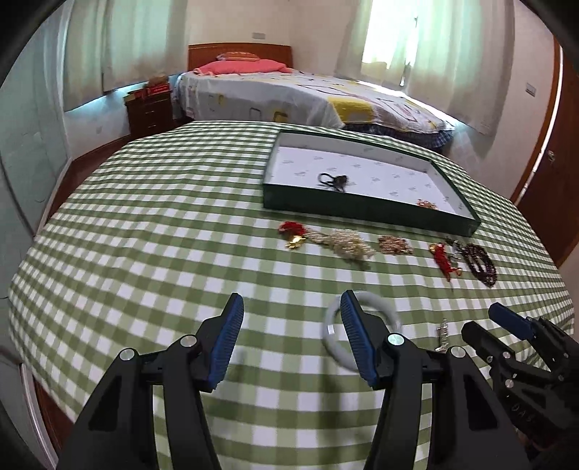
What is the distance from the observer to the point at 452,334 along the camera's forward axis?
0.16 m

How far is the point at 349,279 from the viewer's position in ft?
0.67

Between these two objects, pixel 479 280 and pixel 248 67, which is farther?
pixel 248 67

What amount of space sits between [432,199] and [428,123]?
1.17 metres

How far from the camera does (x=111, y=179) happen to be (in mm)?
295

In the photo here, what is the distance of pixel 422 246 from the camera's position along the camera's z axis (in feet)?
0.81

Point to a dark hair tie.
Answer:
(334, 180)

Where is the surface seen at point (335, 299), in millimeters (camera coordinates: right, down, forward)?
(37, 50, 184)

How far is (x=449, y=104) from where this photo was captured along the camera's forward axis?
1.13 m

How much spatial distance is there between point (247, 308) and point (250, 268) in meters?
0.04

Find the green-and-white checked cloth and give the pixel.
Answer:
[163, 253]

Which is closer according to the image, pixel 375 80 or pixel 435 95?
pixel 435 95

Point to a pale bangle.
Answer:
(380,307)

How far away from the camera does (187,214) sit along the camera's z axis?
24.5cm

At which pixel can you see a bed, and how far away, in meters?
(289,94), 0.682 meters

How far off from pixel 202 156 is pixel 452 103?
182.3cm

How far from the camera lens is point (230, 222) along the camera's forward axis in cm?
24.3

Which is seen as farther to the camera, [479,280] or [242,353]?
[479,280]

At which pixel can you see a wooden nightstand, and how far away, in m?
[150,112], 1.462 m

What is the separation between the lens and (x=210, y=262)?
0.20 metres

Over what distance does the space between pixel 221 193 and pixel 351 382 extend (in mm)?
260

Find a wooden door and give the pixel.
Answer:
(557,188)

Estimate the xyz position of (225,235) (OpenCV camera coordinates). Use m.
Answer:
(-0.071, -0.007, 0.228)
